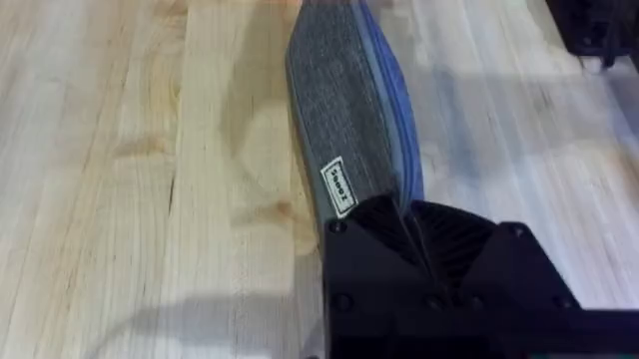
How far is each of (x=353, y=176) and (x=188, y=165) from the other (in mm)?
141

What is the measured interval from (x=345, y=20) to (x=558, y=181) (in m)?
0.230

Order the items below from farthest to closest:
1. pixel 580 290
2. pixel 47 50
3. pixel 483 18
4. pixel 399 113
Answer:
pixel 483 18
pixel 47 50
pixel 580 290
pixel 399 113

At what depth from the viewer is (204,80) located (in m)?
0.320

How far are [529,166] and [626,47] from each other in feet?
0.620

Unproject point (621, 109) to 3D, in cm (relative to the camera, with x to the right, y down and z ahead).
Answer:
(29.6, -7.2, 35.2)

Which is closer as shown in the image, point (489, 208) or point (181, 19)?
point (489, 208)

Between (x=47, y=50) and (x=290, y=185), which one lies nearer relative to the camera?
(x=290, y=185)

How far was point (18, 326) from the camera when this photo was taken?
0.752 ft

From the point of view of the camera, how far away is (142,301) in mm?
242

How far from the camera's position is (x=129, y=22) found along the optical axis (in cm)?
34.0

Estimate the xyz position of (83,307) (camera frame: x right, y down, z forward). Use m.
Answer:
(-0.152, 0.081, 0.237)

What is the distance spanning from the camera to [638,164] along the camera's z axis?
327 millimetres

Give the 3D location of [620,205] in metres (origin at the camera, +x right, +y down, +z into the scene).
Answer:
(0.258, 0.019, 0.308)

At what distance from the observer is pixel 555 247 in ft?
0.940

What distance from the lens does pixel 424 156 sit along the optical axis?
310mm

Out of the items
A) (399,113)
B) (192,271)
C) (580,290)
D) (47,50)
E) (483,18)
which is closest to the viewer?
(399,113)

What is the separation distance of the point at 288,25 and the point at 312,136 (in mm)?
162

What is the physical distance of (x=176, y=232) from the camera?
0.263 metres

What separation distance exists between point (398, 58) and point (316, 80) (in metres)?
0.137

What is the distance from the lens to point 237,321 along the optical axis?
0.242 meters

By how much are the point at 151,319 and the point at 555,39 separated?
458 millimetres

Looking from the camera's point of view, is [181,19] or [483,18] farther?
[483,18]
